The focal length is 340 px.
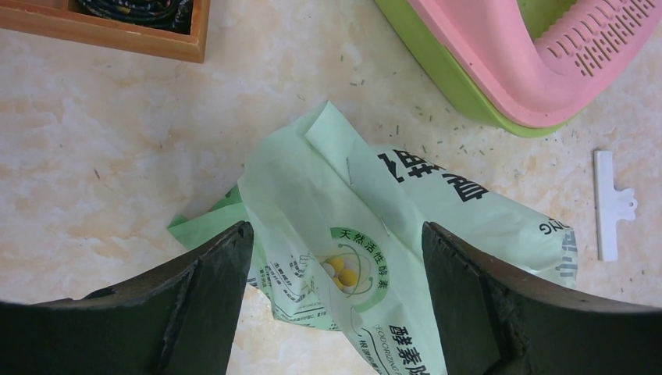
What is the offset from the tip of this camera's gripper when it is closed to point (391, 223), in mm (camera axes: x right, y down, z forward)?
(28, -1, 20)

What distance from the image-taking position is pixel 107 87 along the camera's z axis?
11.21 inches

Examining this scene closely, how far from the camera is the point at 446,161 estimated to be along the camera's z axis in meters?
0.380

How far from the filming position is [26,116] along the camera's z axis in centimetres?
27.0

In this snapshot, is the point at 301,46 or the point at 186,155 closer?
the point at 186,155

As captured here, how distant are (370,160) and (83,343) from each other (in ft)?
0.458

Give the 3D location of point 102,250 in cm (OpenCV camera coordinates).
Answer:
(-20.2, 5.4, 28.9)

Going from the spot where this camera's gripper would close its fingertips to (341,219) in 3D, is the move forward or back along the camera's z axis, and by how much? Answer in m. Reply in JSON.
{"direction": "forward", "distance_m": 0.022}

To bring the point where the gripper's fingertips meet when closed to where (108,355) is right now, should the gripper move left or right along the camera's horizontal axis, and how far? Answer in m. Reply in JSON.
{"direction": "left", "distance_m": 0.040}

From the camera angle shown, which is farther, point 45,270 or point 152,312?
point 45,270

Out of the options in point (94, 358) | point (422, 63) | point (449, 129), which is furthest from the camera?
point (449, 129)

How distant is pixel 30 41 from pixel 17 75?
30mm

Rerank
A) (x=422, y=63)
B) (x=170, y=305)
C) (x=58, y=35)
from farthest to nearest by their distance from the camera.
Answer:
(x=422, y=63) > (x=58, y=35) > (x=170, y=305)

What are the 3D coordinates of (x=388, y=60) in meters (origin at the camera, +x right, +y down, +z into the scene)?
(0.055, -0.134, 0.355)

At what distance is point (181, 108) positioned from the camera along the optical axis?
11.87 inches

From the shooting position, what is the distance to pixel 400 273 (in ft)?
0.551

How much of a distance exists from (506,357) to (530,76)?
262 mm

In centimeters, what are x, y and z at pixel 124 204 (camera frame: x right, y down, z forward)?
(-18.5, 1.5, 29.2)

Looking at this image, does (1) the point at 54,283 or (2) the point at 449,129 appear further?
(2) the point at 449,129

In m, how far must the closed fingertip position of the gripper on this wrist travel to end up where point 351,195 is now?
0.028

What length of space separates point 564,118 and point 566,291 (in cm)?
28.8

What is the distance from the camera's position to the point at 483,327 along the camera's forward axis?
0.285ft

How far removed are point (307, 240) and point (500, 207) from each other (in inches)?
4.47

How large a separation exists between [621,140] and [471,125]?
0.242m

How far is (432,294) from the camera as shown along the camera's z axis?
0.438 feet

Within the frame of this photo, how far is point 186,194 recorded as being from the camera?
0.306 metres

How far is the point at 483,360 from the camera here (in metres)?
0.087
